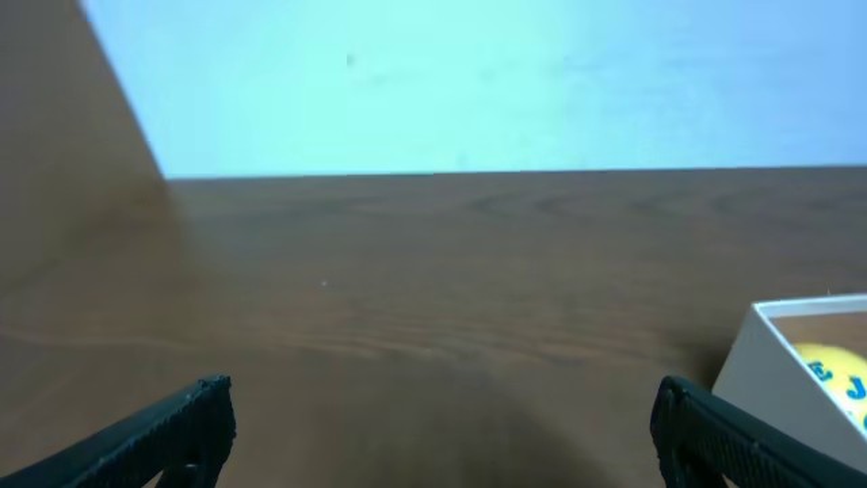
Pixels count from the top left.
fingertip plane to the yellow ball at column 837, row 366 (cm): 10.7
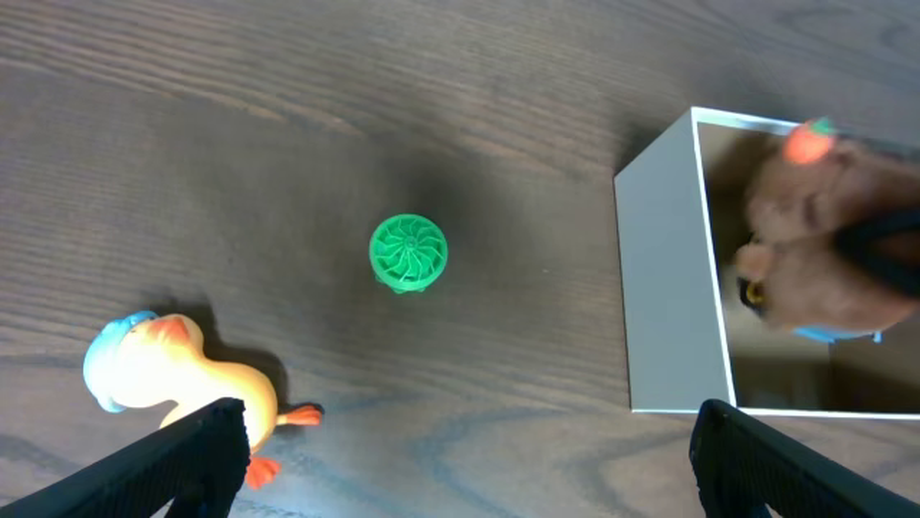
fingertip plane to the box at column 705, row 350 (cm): 13.9
